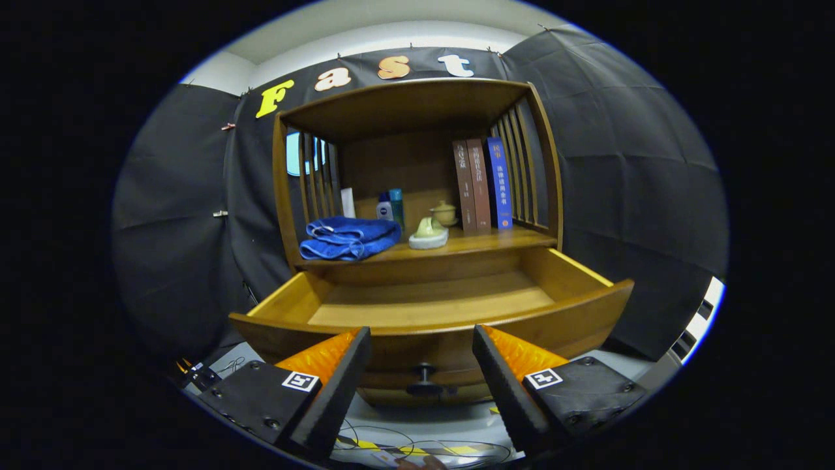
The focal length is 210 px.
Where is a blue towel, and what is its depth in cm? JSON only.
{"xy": [349, 239], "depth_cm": 40.4}
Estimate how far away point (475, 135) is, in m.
0.61
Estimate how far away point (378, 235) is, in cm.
43.1
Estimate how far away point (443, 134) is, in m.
0.62
